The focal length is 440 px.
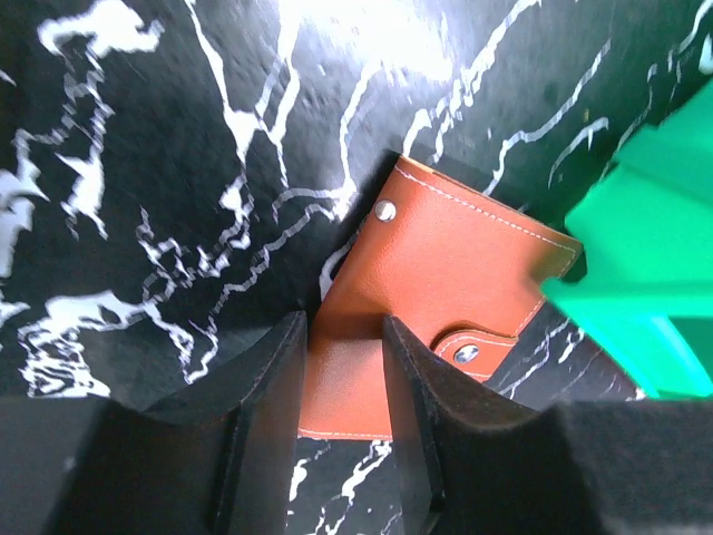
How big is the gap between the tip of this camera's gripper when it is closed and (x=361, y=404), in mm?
33

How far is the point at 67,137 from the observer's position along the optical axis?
104 mm

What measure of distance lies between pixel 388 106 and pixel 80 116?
3.07 inches

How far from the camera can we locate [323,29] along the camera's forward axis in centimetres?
10.8

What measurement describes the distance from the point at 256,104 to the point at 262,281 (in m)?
0.055

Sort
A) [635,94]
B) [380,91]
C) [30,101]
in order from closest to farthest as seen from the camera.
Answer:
[30,101] → [380,91] → [635,94]

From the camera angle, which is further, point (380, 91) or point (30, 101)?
point (380, 91)

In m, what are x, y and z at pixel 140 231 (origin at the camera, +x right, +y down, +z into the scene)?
(-0.058, -0.011, 0.121)

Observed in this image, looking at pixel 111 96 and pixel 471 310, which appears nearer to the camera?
pixel 111 96

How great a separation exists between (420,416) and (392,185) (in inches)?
2.72

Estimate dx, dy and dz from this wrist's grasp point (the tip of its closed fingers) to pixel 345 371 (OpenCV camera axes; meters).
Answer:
(0.001, 0.017, 0.002)

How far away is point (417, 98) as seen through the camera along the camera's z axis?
0.407 feet

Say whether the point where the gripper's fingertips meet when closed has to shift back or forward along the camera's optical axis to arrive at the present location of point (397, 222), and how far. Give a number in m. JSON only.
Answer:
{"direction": "back", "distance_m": 0.022}

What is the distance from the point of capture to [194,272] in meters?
0.133

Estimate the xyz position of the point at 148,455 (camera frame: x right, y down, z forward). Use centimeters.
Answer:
(-1.9, 1.7, 4.0)

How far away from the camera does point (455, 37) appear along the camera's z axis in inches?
4.64

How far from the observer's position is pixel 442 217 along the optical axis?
0.129 m

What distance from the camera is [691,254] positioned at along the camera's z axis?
0.394 ft

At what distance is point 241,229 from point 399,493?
0.186 meters

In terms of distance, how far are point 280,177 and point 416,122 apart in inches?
1.69

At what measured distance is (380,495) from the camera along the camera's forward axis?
0.776 feet

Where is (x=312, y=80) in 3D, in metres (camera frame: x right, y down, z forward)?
(-0.009, -0.050, 0.113)

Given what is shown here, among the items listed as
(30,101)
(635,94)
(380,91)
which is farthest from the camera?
(635,94)

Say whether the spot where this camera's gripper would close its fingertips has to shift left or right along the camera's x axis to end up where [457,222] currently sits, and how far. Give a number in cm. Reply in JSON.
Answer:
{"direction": "right", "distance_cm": 3.5}

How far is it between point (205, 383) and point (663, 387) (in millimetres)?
192

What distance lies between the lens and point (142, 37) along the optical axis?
0.097 meters

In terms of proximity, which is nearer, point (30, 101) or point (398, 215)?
point (30, 101)
